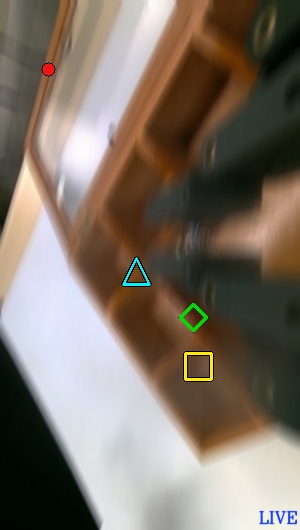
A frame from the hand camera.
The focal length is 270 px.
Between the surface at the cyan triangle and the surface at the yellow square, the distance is 10.8 centimetres.
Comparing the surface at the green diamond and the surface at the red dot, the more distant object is the surface at the red dot.
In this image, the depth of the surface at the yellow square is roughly 24.0 centimetres.
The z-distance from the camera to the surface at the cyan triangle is 20.0 centimetres.
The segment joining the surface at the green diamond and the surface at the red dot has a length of 29.3 centimetres.
